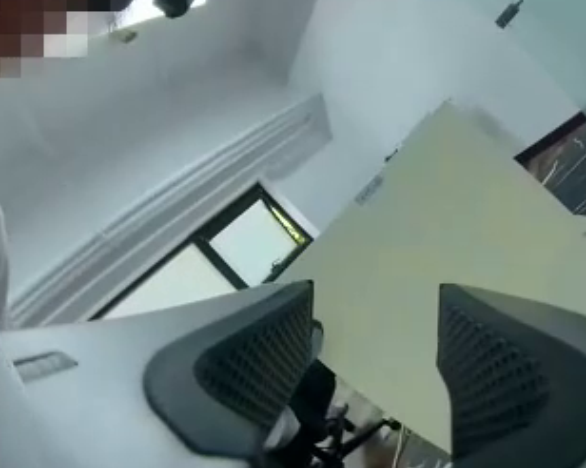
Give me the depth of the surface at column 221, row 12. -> 2.58m
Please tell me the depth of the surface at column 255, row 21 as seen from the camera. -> 2.97m
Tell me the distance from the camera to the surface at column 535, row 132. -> 1.58m
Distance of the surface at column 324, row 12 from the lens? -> 2.19m
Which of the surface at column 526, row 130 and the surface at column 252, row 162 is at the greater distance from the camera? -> The surface at column 252, row 162
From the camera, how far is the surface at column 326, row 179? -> 3.26m
